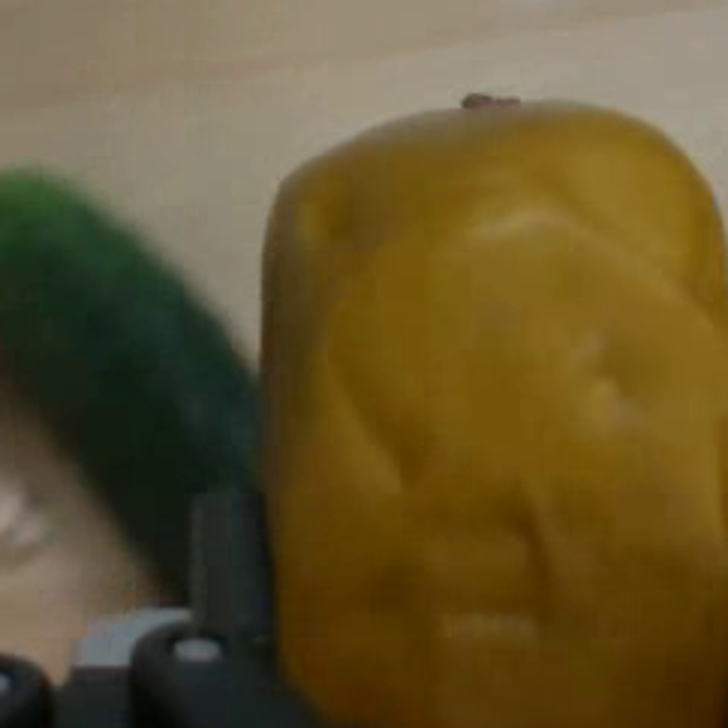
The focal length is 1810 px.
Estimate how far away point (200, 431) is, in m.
0.331
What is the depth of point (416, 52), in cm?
38.1
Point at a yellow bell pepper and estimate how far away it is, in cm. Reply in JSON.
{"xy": [521, 386], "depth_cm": 14.6}
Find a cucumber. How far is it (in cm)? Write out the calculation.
Pixel: (100, 335)
Edges: (36, 410), (195, 292)
Apparent size = √((195 - 36)² + (410 - 292)²) = 198 px
True size ≈ 3.9 cm
Depth = focal length · true size / apparent size = 1810 · 3.9 / 198 = 35.7 cm
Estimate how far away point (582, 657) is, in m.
0.147
